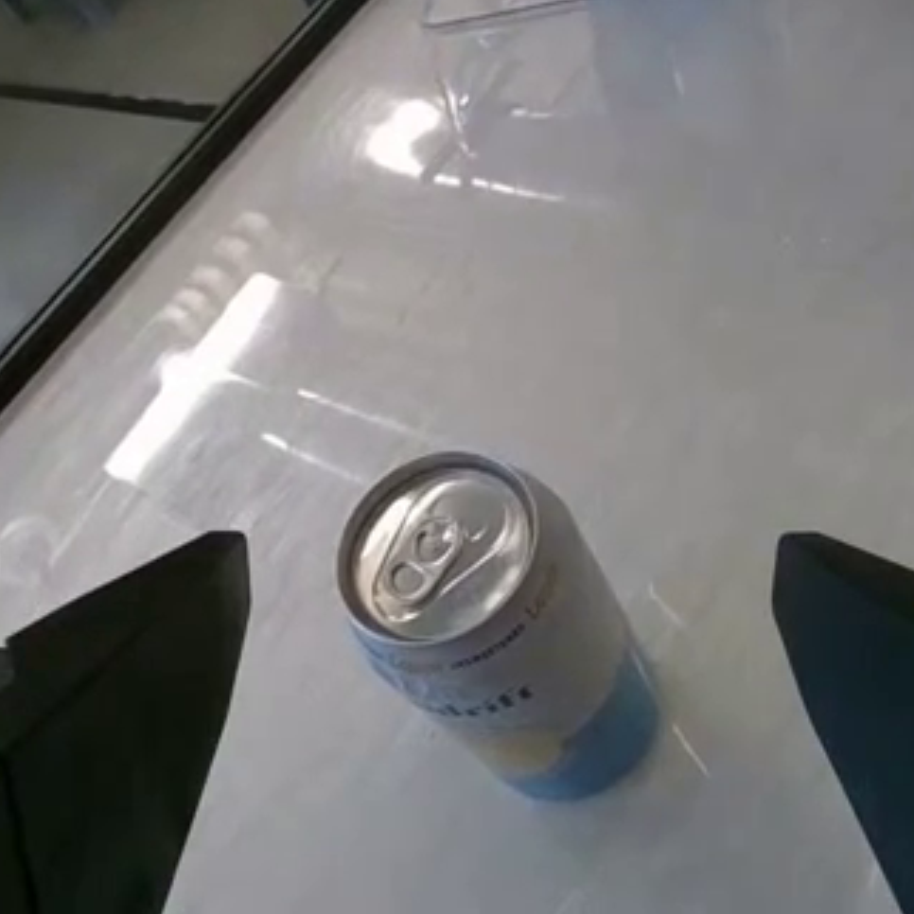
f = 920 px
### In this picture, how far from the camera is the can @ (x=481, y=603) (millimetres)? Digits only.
215

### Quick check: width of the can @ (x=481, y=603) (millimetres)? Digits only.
58

